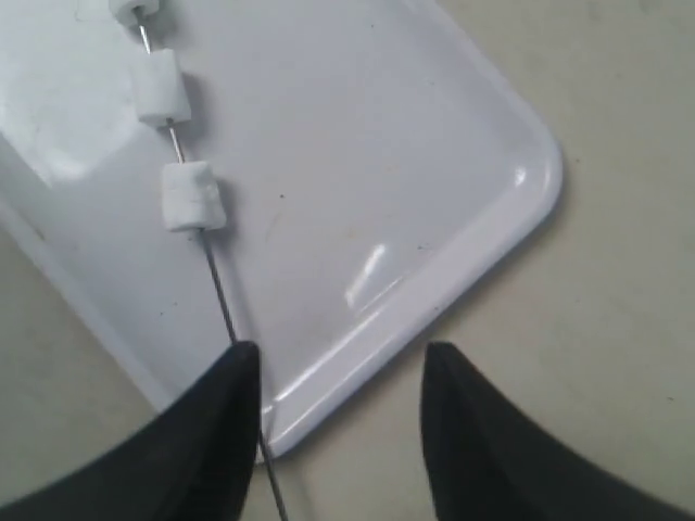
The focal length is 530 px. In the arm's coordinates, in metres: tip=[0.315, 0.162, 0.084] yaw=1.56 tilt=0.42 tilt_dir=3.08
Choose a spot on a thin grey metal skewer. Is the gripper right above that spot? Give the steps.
Thin grey metal skewer: at (276, 493)
Where the gripper would land: (333, 330)
Offset right in the picture ~ -0.020 m
Offset up in the picture ~ -0.061 m
Picture right, in the arm's axes = (cos(yaw), sin(yaw)) = (cos(1.56), sin(1.56)) = (0.011, 1.000)
Picture up, in the arm's axes = (-sin(yaw), cos(yaw)) = (-1.000, 0.011)
Move = offset right * picture right + offset up * picture up = -0.020 * (0.011, 1.000) + (-0.061) * (-1.000, 0.011) = (0.061, -0.021) m
Goal = tip + move = (0.315, 0.162) + (0.061, -0.021) = (0.376, 0.141) m
Distance to move = sqrt(0.061**2 + (-0.021)**2) = 0.065 m
Lined up (within 0.02 m)? 0.065 >= 0.02, so no
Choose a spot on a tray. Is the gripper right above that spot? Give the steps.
Tray: at (380, 160)
Where the gripper would land: (333, 330)
Offset right in the picture ~ 0.019 m
Offset up in the picture ~ 0.073 m
Picture right, in the arm's axes = (cos(yaw), sin(yaw)) = (cos(1.56), sin(1.56)) = (0.011, 1.000)
Picture up, in the arm's axes = (-sin(yaw), cos(yaw)) = (-1.000, 0.011)
Move = offset right * picture right + offset up * picture up = 0.019 * (0.011, 1.000) + 0.073 * (-1.000, 0.011) = (-0.073, 0.020) m
Goal = tip + move = (0.315, 0.162) + (-0.073, 0.020) = (0.242, 0.182) m
Distance to move = sqrt((-0.073)**2 + 0.020**2) = 0.076 m
Lined up (within 0.02 m)? 0.076 >= 0.02, so no
